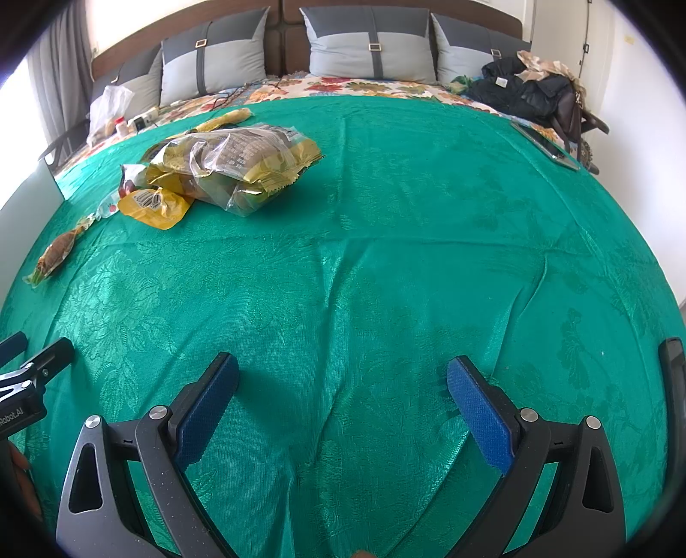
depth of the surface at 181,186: 17.3 cm
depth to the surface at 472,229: 17.0 cm
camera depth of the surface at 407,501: 7.8 cm
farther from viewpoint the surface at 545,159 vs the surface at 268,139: the surface at 545,159
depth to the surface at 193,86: 81.0 cm
